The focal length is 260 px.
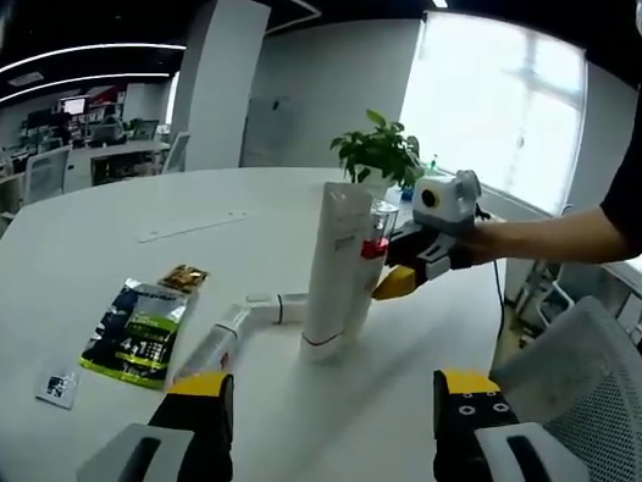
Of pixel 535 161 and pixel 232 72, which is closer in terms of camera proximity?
pixel 535 161

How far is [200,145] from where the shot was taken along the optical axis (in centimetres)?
256.8

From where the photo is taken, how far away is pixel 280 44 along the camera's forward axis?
299.5cm

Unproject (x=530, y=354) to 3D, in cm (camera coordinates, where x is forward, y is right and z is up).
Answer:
(22.1, 26.3, -14.0)

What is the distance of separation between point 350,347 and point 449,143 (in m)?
2.413

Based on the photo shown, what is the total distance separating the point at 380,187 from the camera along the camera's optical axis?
1016 mm

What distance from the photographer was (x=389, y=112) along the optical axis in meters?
2.367

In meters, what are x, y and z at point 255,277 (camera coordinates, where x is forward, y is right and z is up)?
(0.386, -0.101, -0.055)

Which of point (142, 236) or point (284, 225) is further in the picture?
point (284, 225)

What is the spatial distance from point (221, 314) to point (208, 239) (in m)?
0.218

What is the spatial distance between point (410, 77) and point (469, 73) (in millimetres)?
614

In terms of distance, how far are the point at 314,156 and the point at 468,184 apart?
115.22 inches

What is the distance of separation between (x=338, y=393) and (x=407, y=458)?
0.315ft

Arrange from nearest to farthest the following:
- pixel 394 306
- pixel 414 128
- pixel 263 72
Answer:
pixel 394 306, pixel 414 128, pixel 263 72

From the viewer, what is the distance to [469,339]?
0.319 meters

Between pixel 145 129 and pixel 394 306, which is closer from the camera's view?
pixel 394 306

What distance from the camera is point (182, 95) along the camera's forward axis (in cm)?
235.3

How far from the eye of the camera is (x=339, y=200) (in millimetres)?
184

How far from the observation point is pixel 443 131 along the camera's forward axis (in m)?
2.111

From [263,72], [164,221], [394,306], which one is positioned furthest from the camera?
[263,72]

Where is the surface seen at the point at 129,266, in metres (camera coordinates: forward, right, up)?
(0.339, -0.317, -0.037)

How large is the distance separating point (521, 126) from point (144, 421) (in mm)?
2699

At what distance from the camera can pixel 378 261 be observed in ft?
0.803
